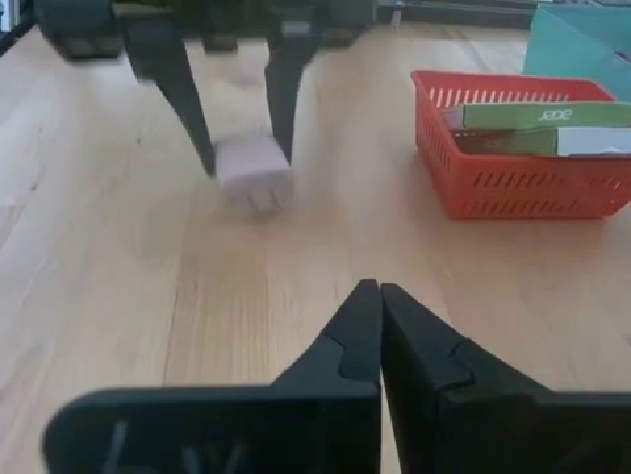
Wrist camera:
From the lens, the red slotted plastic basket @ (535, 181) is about 245 millimetres away.
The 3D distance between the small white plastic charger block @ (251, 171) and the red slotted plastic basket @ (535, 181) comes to 168 millimetres.
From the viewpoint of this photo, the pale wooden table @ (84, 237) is 244 millimetres away.
